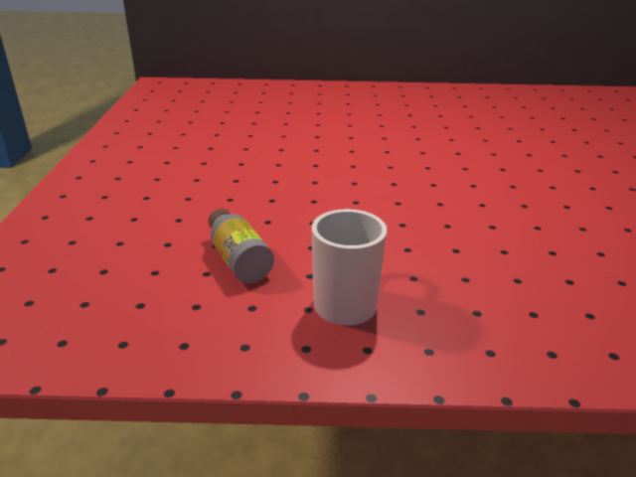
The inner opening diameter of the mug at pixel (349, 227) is 62 mm.
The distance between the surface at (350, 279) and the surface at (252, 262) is 124 mm.
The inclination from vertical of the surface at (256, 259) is 0°.
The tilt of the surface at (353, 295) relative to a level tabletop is 88°.
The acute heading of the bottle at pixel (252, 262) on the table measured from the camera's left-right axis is 62°.
